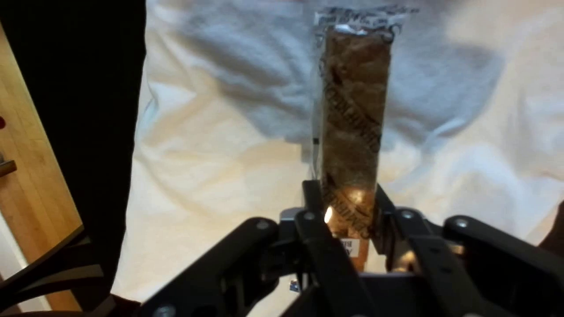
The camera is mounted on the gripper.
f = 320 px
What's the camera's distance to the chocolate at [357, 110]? ~131 mm
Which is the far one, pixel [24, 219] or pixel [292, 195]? pixel [24, 219]
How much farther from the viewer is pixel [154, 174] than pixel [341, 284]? ~121 mm
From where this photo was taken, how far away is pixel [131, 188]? ~207 mm
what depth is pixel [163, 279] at ~242 mm
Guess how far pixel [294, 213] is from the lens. ~134 mm
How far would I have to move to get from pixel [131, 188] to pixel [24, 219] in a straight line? ~1292 mm
